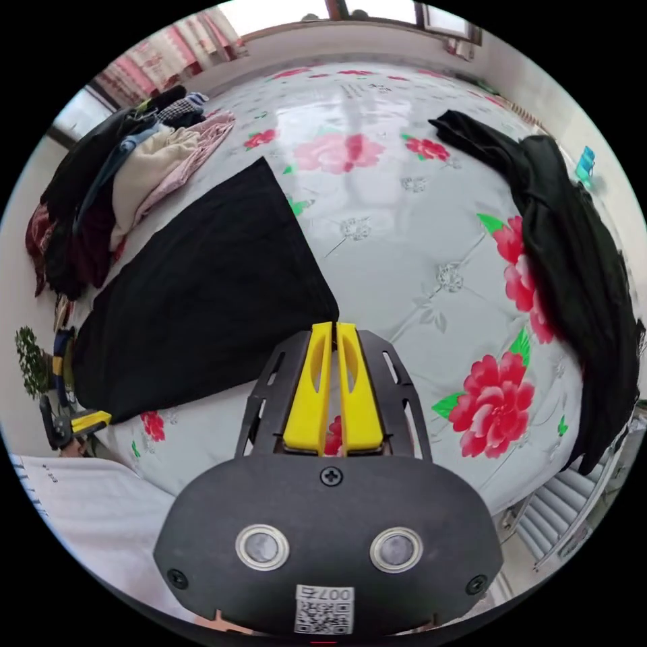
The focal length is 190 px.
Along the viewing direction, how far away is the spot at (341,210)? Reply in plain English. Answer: 21.8 centimeters, roughly.
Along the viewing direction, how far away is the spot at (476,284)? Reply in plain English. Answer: 18.0 centimeters, roughly.
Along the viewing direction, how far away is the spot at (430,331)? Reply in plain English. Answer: 18.4 centimeters, roughly.
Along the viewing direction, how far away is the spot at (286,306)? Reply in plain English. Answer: 20.5 centimeters, roughly.
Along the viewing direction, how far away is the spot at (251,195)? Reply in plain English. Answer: 23.6 centimeters, roughly.
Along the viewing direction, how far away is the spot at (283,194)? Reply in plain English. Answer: 23.0 centimeters, roughly.
